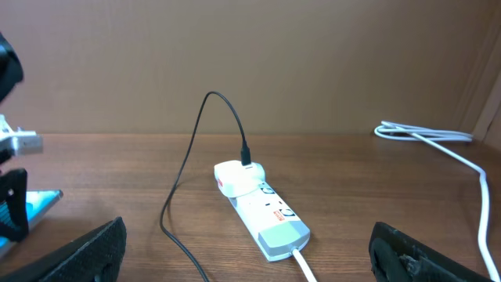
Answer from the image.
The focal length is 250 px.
side offset from the fingertips to the socket at pixel <262, 207>: Right by 0.7 inches.
TCP lateral offset to the white adapter at pixel <239, 176>: Left by 0.6 inches.
the white adapter at pixel <239, 176> forward distance from tips along the approach axis: 9.6 inches.
fingers to the socket at pixel <262, 207> forward along the gripper's pointing direction: 8.4 inches.
